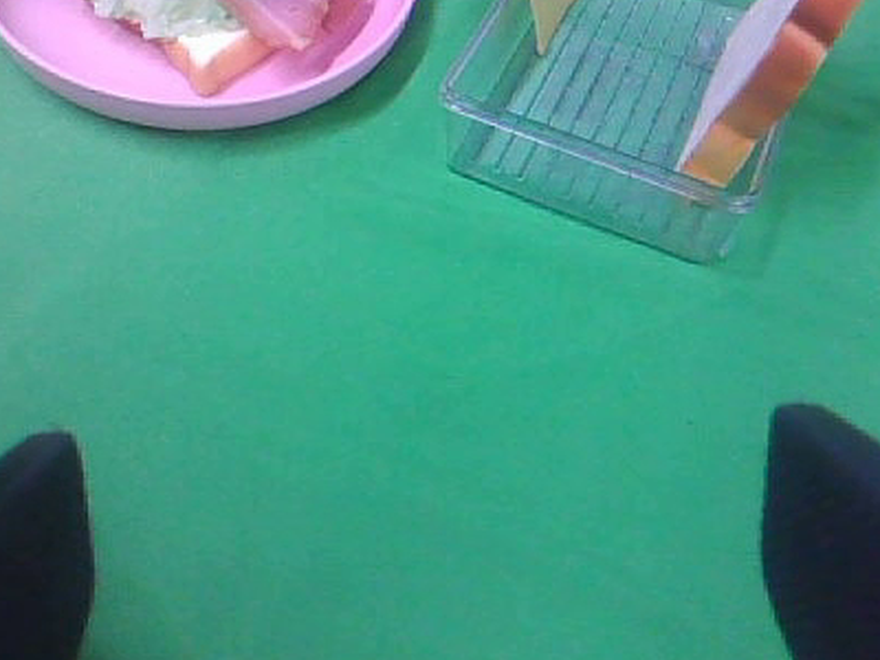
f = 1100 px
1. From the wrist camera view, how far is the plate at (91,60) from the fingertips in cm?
41.2 cm
